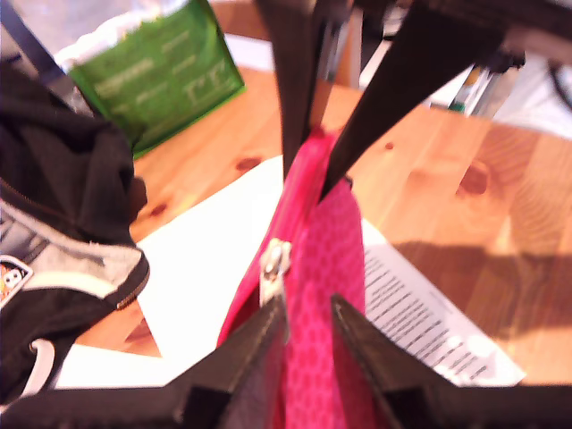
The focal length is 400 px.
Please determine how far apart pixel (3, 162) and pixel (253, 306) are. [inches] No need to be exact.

~14 inches

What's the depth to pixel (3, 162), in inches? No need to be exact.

~15 inches

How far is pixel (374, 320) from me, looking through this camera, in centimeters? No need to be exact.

~32 centimeters

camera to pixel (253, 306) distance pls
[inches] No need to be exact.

~6 inches

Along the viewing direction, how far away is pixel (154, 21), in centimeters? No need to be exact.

~42 centimeters

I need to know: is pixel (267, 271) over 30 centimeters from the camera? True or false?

false

